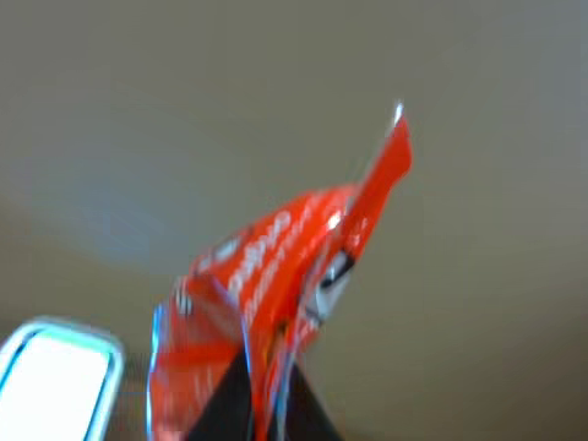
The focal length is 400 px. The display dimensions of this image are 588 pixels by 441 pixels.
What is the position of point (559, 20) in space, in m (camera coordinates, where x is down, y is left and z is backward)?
(-0.138, -0.182, -0.286)

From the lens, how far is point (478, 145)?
331 mm

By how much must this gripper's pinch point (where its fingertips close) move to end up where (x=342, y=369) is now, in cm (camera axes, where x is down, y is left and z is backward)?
(13.7, -6.3, -36.9)

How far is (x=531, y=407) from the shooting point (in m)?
0.574

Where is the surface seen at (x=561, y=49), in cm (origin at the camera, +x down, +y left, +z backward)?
(-12.3, -19.1, -29.7)

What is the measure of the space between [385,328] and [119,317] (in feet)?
0.905

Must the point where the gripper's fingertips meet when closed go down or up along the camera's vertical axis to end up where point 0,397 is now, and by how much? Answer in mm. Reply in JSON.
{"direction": "down", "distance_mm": 87}

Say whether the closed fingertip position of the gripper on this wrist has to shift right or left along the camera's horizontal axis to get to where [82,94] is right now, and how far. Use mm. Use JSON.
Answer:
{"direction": "left", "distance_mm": 137}

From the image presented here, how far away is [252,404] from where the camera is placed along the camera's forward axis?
69 millimetres

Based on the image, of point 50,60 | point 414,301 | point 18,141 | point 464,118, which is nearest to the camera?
point 50,60

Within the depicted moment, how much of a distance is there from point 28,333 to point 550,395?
2.077 ft

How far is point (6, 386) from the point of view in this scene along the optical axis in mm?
261

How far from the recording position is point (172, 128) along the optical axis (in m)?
0.283

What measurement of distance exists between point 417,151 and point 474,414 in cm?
42.7

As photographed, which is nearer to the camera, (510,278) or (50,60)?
(50,60)

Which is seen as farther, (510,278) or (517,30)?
(510,278)

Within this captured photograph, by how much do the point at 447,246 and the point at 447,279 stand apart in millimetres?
43

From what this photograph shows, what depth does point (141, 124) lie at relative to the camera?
0.278m

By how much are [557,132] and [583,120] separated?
0.020 metres

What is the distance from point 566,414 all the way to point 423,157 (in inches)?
20.24

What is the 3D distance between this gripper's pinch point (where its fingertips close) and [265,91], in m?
0.225

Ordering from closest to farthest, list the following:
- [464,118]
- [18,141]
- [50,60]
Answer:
[50,60]
[18,141]
[464,118]

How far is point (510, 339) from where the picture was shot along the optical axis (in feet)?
1.585

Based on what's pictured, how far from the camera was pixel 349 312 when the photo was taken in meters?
0.415

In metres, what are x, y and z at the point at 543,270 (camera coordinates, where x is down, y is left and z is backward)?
(0.051, -0.254, -0.425)

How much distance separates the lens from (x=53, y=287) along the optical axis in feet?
1.114

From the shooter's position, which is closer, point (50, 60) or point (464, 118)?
point (50, 60)
